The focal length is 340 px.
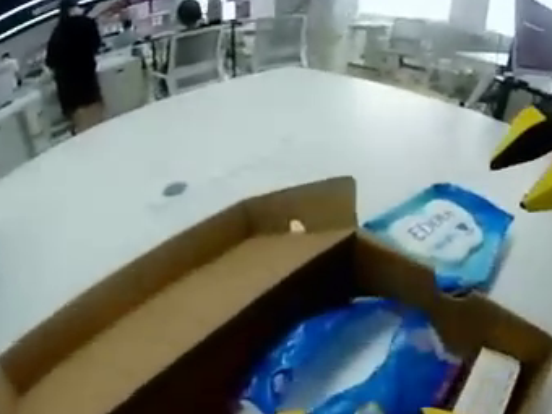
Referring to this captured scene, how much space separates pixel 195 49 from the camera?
8.055 feet

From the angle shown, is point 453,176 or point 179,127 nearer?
point 453,176

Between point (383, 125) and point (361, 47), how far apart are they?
14.531ft

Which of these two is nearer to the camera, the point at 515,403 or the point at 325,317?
the point at 515,403

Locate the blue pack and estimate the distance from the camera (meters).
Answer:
[356,392], 0.160 meters

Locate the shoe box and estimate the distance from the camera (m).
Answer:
[111,364], 0.191 m

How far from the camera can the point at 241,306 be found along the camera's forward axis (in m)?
0.186

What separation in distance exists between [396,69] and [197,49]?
2935 mm

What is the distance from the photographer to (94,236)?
1.380 ft

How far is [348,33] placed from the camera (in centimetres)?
415.6

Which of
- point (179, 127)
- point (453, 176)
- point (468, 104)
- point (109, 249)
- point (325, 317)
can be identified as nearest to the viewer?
point (325, 317)

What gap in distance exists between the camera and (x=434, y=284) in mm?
189

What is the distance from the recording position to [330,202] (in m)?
0.256

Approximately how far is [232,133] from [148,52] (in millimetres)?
3064

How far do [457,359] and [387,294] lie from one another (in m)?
0.066

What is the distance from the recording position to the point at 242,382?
0.618 ft

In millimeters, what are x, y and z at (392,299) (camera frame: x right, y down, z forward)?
(78, 62, 216)

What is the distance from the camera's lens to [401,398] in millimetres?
155

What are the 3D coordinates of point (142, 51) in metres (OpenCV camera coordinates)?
(-1.430, -1.580, 3.043)
